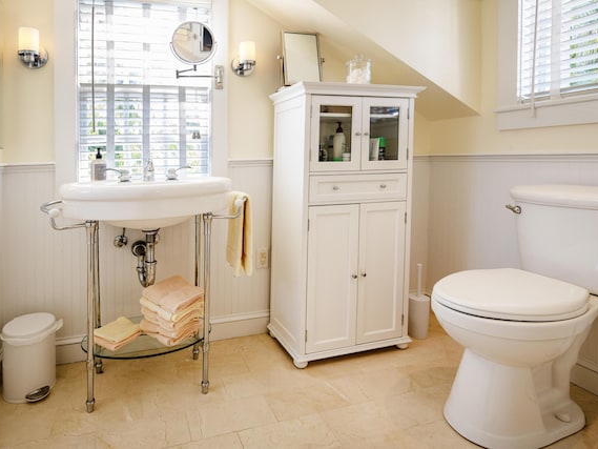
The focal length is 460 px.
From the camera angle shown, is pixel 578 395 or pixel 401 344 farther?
pixel 401 344

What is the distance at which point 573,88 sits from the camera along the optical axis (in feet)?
6.32

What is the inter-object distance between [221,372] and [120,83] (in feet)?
4.59

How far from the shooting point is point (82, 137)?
6.83 feet

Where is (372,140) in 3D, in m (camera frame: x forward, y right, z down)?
(2.11, 0.34, -0.39)

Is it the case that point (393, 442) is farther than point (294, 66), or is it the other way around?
point (294, 66)

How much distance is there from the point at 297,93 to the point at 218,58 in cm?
50

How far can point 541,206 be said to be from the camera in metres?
1.76

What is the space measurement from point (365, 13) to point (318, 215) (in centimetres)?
95

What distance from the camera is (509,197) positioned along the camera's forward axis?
2.25 m

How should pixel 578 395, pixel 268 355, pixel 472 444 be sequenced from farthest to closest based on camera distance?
pixel 268 355 → pixel 578 395 → pixel 472 444

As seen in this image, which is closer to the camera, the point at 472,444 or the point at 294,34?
the point at 472,444

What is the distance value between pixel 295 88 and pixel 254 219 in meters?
0.72

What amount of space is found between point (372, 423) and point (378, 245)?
810 mm

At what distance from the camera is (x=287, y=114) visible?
7.13 feet

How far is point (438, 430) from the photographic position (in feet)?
5.35

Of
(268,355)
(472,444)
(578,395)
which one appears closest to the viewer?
(472,444)

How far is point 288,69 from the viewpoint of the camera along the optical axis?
2252 mm

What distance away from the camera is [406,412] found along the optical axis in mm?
1741

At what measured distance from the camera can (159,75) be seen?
219 centimetres

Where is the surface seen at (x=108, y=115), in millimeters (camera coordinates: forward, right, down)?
(2118, -874, -502)

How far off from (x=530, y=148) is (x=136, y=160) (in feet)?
6.01

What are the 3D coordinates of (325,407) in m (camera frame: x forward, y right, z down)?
(1.78, 0.10, 0.71)
